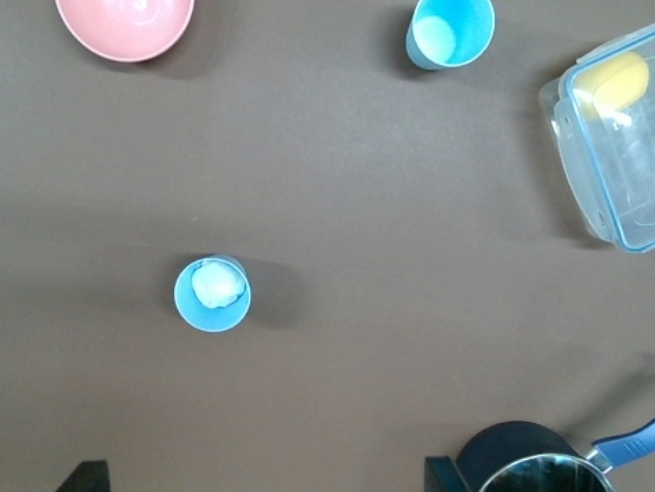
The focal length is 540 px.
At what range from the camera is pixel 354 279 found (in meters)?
0.625

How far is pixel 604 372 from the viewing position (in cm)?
66.0

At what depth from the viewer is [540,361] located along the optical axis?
653mm

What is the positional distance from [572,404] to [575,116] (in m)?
0.351

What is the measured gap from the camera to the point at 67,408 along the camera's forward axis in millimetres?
633

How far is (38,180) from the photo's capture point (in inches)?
23.13

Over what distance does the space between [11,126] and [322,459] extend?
53.3cm

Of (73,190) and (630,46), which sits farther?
(73,190)

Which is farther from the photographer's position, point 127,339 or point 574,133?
point 127,339

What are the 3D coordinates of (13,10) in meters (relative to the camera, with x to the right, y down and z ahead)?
(-0.333, -0.249, 0.558)

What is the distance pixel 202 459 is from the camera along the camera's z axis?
0.653 meters

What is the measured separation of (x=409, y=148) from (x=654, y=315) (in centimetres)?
36.0

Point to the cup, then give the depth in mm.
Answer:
[213, 293], 599 mm

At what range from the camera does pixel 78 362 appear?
0.624m

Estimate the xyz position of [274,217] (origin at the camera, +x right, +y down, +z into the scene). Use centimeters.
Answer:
(-6.1, -3.2, 60.9)

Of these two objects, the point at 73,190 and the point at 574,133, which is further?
the point at 73,190

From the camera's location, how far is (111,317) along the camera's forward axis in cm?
61.8

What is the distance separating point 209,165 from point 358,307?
0.237 m
